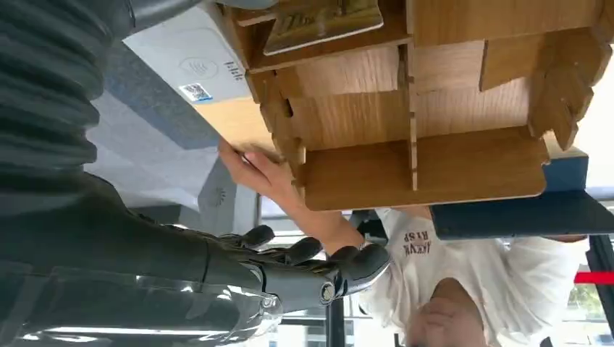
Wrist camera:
Depth order question: does the surface at (514, 275) come after the surface at (536, 220) going away from the camera?
Yes.
I'm wondering how far the surface at (426, 85) is from the surface at (190, 156). Use cm.
209.3 centimeters.
Hey, which is nearer the camera, the surface at (507, 165) or the surface at (190, 156)?
The surface at (507, 165).
please estimate depth for the surface at (594, 152)
Use cm.
49.8 centimeters.
How far into the scene is the surface at (426, 85), counting from the camera? Use cm.
23.1 centimeters.
